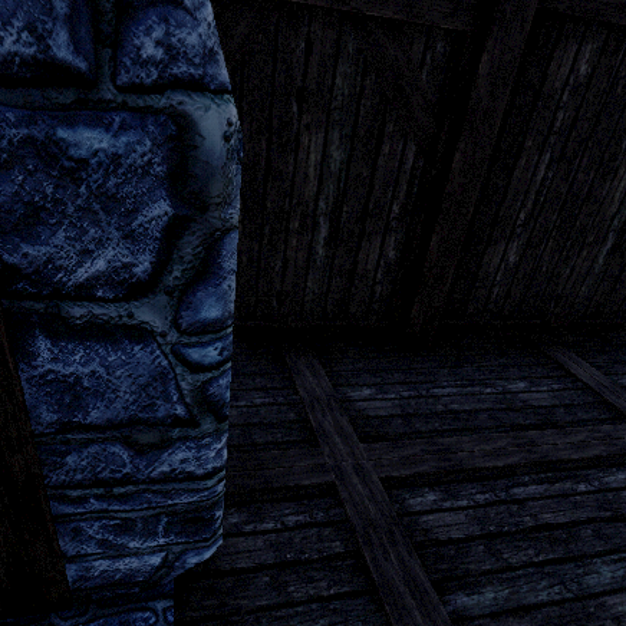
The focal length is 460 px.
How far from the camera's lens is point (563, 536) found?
115 inches

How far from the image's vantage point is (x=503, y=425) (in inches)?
155

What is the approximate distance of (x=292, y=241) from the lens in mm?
4113

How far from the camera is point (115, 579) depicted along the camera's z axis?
2005 mm

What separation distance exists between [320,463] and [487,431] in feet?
5.04

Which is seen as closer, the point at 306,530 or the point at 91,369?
the point at 91,369

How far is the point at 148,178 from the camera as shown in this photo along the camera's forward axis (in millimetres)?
1299

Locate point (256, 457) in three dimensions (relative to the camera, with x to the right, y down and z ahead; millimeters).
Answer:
(-400, 1018, 3108)

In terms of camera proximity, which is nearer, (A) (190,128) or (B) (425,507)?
(A) (190,128)

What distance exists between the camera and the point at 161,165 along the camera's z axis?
1.29 meters

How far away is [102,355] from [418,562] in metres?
2.12

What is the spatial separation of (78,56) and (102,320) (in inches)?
28.1

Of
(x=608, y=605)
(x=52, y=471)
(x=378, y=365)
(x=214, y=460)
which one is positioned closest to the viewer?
(x=52, y=471)

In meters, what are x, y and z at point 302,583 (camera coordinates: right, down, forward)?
(-0.06, 1.47, 2.35)

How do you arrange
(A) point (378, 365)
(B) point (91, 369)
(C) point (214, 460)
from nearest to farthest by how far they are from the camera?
(B) point (91, 369) → (C) point (214, 460) → (A) point (378, 365)

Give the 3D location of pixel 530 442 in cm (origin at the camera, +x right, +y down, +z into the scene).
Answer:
(174, 106, 369)

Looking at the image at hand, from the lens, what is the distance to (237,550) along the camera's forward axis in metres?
2.47

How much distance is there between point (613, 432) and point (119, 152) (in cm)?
437

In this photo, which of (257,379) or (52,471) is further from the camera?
(257,379)

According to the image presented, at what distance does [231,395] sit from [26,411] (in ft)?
7.58

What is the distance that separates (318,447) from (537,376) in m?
2.69

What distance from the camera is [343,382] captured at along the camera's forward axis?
4.17m

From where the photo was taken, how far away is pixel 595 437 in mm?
3886
